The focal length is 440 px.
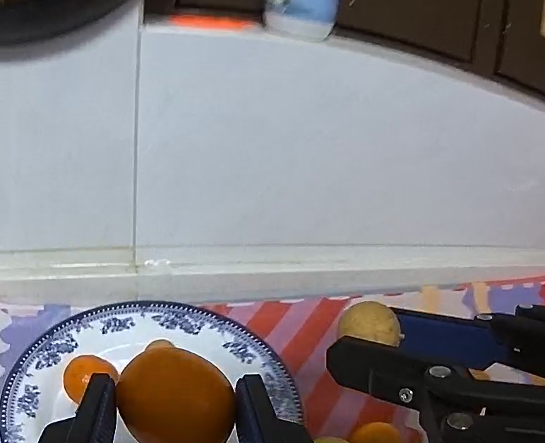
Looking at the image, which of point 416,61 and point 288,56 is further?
point 416,61

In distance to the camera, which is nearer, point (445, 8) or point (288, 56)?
point (288, 56)

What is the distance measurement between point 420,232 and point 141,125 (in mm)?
307

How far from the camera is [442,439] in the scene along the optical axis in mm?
93

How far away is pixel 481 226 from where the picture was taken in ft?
1.59

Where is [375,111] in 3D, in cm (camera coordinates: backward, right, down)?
(-36.7, 9.3, -9.6)

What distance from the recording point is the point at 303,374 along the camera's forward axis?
0.35 metres

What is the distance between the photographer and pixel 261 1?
13.95 inches

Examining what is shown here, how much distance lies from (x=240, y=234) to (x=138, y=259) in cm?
9.3

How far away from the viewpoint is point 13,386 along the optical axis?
0.827 ft

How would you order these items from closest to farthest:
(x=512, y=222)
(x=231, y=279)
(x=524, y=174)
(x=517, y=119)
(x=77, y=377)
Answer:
(x=77, y=377) → (x=231, y=279) → (x=517, y=119) → (x=524, y=174) → (x=512, y=222)

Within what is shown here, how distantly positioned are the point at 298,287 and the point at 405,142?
0.17 m

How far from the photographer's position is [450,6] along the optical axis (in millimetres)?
412

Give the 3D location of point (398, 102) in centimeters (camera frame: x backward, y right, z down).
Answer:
(-36.9, 11.6, -10.7)

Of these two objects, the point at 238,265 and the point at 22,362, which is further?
the point at 238,265

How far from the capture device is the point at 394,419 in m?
0.32

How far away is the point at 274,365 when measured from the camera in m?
0.33

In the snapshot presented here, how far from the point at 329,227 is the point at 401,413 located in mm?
181

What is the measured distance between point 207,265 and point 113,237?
0.09m

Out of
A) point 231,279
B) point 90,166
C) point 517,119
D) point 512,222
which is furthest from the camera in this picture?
point 512,222

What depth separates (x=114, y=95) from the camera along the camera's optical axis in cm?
29.2

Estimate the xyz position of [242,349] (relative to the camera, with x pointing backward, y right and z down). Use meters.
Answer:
(-0.341, -0.023, 0.103)
